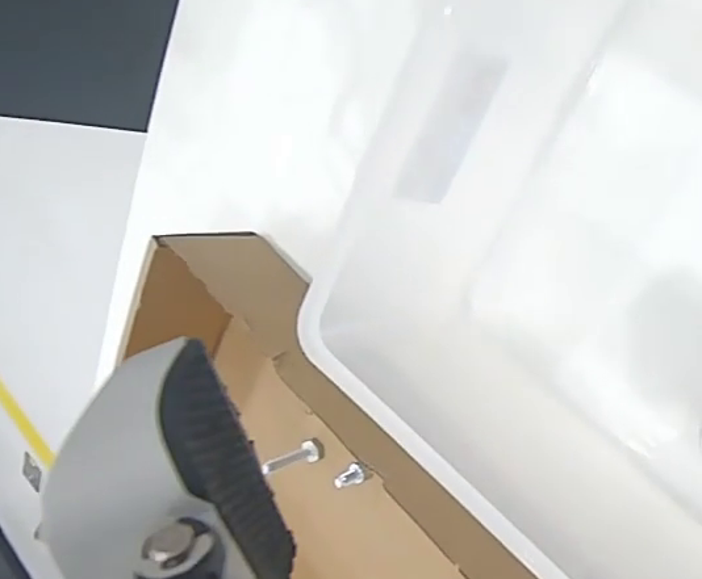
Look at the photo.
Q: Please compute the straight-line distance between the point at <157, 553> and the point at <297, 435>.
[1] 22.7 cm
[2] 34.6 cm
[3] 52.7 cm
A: 2
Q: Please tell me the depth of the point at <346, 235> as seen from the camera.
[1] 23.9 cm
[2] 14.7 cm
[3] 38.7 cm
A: 1
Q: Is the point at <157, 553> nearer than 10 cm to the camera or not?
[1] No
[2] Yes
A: 2
